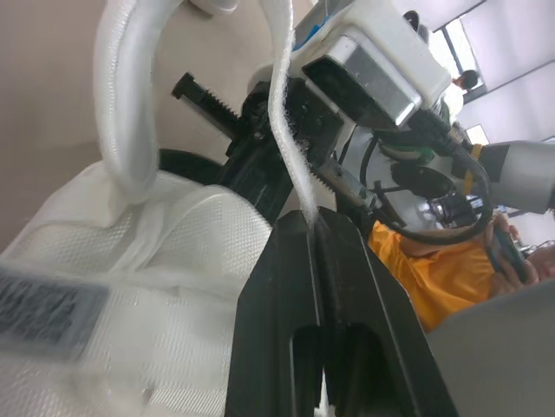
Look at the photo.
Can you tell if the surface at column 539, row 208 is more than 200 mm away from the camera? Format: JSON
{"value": true}
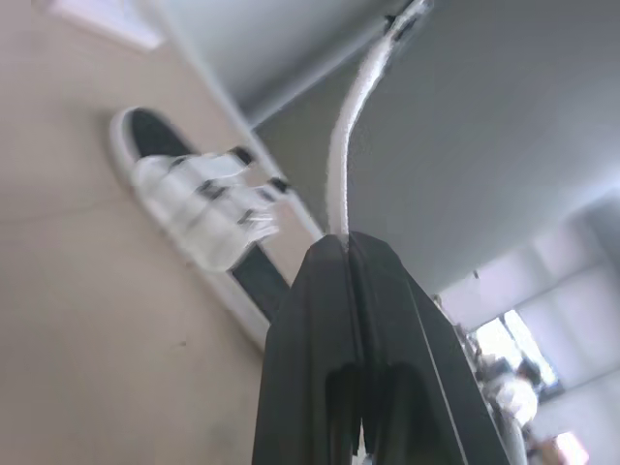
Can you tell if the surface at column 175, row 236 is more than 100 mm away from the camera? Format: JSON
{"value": true}
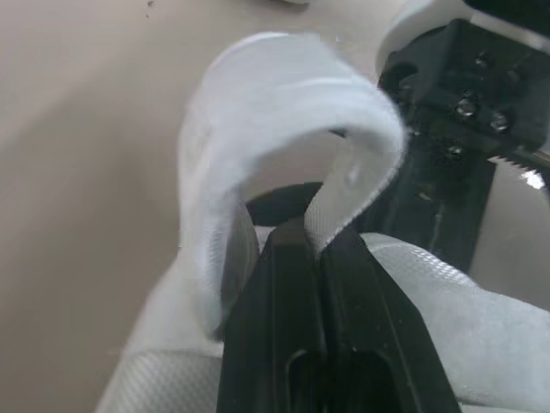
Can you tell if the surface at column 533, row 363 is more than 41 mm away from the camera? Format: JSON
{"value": true}
